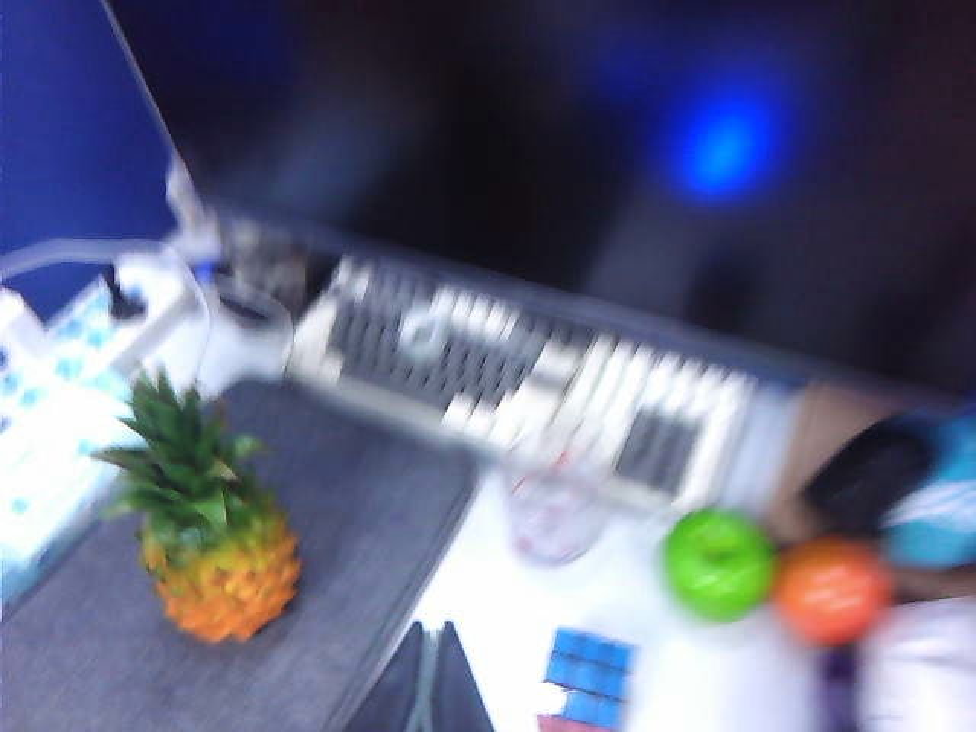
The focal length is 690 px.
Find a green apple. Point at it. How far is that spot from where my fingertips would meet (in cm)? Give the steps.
Where the fingertips would meet: at (431, 633), depth ≈ 9.6 cm
Green apple: at (720, 557), depth ≈ 51.7 cm
Forward = object depth - fingertip depth = 51.7 - 9.6 = 42.1 cm
Right of the fingertips ≈ 17.5 cm
Down from the fingertips ≈ 10.7 cm
Total distance = sqrt(forward^2 + right^2 + down^2) = sqrt(42.1^2 + 17.5^2 + 10.7^2) = 46.8 cm
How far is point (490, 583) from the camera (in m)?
0.583
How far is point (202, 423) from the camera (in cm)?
44.3
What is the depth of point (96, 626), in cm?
54.6
